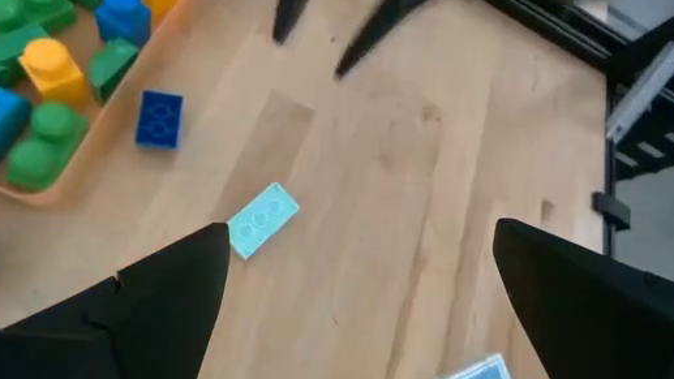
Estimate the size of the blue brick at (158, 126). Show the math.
Real size ≈ 4.5 cm
Opposite edges: (156, 147), (162, 93)
Size in the image = √((162 − 156)² + (147 − 93)²) = 54 px
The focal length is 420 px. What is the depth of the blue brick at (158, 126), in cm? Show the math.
Distance = focal length × real size ÷ size in the image = 420 × 4.5 ÷ 54 = 35.0 cm
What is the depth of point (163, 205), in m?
0.338
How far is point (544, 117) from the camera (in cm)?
52.9
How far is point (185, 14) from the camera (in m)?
0.394
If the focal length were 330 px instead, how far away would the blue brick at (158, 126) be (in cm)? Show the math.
Distance = focal length × real size ÷ size in the image = 330 × 4.5 ÷ 54 = 27.5 cm
